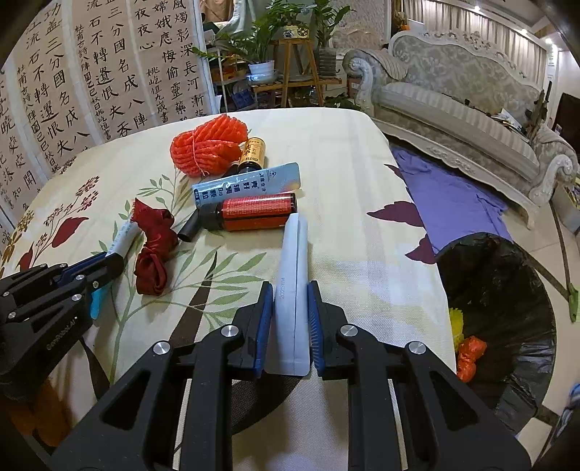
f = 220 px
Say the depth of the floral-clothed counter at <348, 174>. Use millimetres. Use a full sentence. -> The floral-clothed counter at <348, 174> lies at roughly 199 millimeters from the camera.
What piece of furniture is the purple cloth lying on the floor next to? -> The ornate sofa
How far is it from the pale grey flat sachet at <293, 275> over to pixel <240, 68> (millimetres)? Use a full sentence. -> A string stretched from the pale grey flat sachet at <293, 275> to pixel <240, 68> would measure 1571 millimeters.
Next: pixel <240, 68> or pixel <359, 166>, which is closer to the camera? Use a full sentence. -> Of pixel <240, 68> and pixel <359, 166>, the one in front from the camera's view is pixel <359, 166>.
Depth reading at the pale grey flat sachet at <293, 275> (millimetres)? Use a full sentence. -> Seen from the camera, the pale grey flat sachet at <293, 275> lies at a depth of 122 millimeters.
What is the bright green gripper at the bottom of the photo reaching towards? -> The gripper is black; it's at a pale flat packet.
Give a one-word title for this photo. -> Tabletop
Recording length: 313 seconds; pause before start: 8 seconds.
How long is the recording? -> The recording is 313 seconds long.
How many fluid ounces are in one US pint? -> 16 fluid ounces
